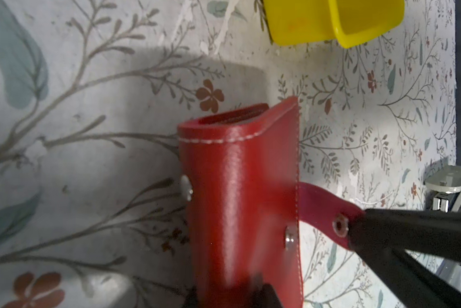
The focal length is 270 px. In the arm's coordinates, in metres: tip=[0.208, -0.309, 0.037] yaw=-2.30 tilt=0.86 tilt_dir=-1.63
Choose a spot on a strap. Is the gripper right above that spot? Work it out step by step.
Strap: at (317, 201)
Where the gripper would land: (228, 303)
Error right in the image ≈ 0.056 m
Error up in the image ≈ 0.027 m
Image right, in the arm's axes = (cos(yaw), sin(yaw)) = (cos(-2.30), sin(-2.30)) = (-0.666, -0.746)
Image up, in the arm's axes = (-sin(yaw), cos(yaw)) = (0.746, -0.666)
Move = error right · image right + error up · image up = 0.056 · (-0.666, -0.746) + 0.027 · (0.746, -0.666) = (-0.017, -0.060) m
Goal = tip + move = (0.208, -0.309) + (-0.017, -0.060) = (0.191, -0.369) m
Length of the move = √((-0.017)² + (-0.060)²) = 0.062 m
Lined up (within 0.02 m)? 0.062 ≥ 0.02, so no
